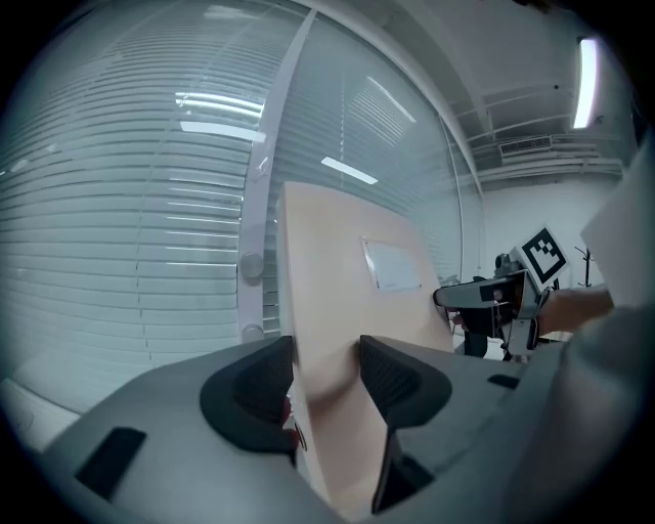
> How far does the camera sit from pixel (248, 326), in inches?
7.3 inches
> Q: distance between pixel (332, 219) and pixel (398, 161), in inches?
18.1 inches
> what depth is pixel (332, 219) at
I need it in inches.
4.9 inches
> Say which is more distant from the camera: pixel (386, 229) or pixel (231, 246).
Pixel (231, 246)
